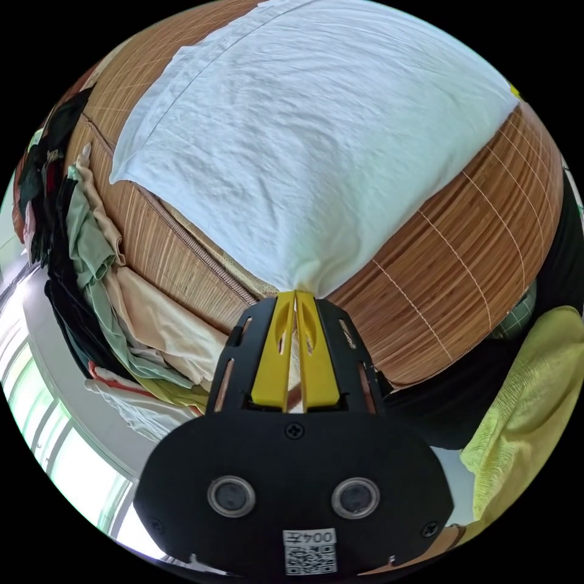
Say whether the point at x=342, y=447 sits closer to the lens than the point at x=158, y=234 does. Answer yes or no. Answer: yes
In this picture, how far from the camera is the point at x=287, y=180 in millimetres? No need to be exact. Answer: roughly 123 mm
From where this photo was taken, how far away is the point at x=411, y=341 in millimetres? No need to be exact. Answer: roughly 150 mm
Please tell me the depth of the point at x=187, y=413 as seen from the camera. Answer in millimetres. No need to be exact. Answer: roughly 296 mm
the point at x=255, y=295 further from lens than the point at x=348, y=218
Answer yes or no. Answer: yes
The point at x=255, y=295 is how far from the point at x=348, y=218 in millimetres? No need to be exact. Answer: roughly 129 mm
